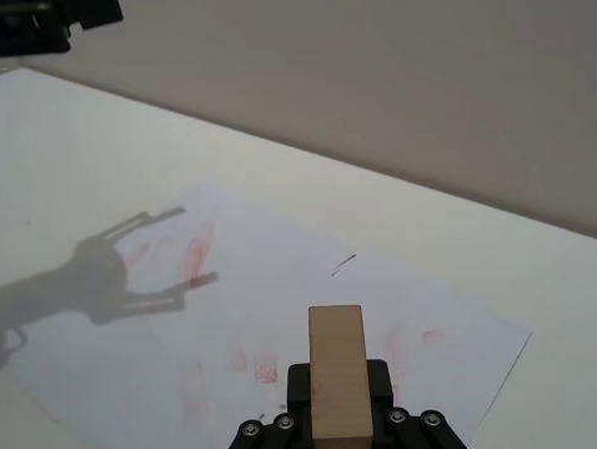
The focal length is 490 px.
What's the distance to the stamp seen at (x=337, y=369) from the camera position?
Approximately 15.1 cm
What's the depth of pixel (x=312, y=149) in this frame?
Approximately 48.2 cm
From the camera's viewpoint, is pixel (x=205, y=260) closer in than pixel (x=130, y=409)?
No
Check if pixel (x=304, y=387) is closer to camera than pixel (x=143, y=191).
Yes
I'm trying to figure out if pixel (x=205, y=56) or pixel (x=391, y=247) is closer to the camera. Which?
Pixel (x=391, y=247)
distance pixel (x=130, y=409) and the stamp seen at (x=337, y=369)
Approximately 17.1 cm
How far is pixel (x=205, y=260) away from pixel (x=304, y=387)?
Approximately 22.5 cm
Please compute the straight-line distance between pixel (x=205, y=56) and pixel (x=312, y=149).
Approximately 14.2 cm
